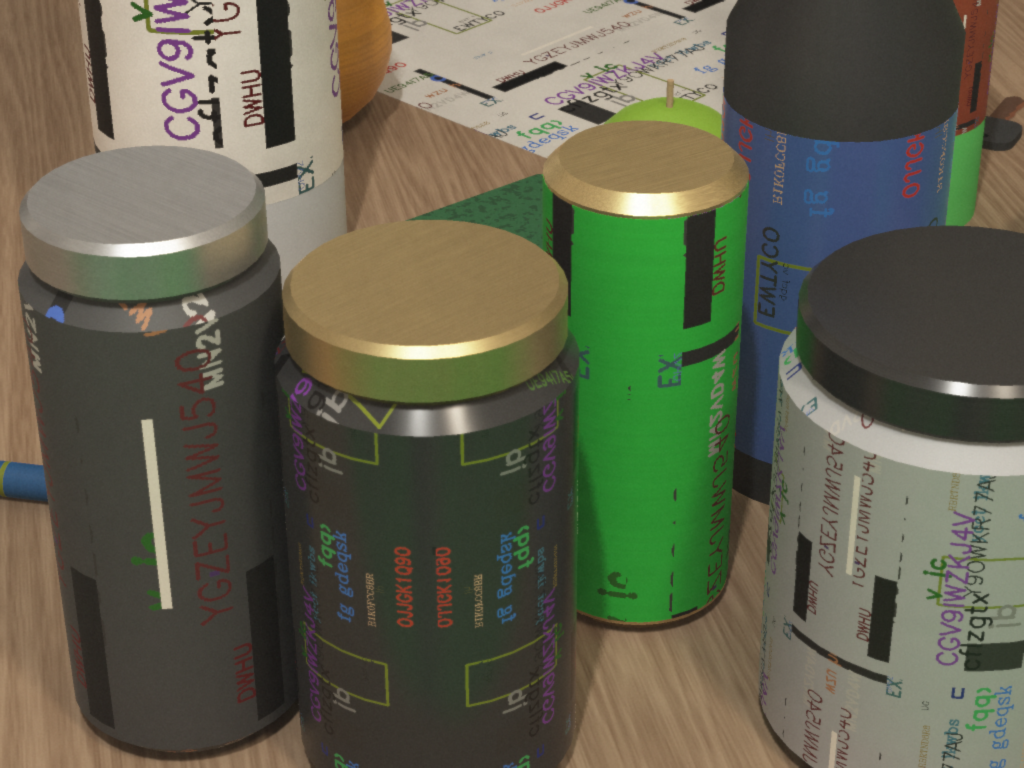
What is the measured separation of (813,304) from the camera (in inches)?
20.11

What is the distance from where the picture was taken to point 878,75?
1.914 feet

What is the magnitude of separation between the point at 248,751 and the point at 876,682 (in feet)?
0.53

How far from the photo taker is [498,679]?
51.7 centimetres

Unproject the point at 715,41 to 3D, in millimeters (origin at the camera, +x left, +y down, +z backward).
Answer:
(-92, -154, -980)

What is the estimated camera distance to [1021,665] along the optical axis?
0.51 m

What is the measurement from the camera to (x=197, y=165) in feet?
1.71

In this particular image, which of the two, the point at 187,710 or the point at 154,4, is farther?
the point at 154,4

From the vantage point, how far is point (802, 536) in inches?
20.53

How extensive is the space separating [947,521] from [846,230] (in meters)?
0.14

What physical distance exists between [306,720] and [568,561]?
0.264ft

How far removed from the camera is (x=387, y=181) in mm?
857

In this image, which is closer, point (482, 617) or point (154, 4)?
point (482, 617)

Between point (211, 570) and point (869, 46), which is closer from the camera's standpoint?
point (211, 570)

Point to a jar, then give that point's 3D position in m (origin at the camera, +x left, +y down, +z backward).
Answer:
[431, 497], at (0.018, 0.025, -0.486)

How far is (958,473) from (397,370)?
127mm

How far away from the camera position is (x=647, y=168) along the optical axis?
55.1 centimetres

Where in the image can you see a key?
(1002, 126)

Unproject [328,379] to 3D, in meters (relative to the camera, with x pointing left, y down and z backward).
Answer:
(0.041, -0.001, -0.482)
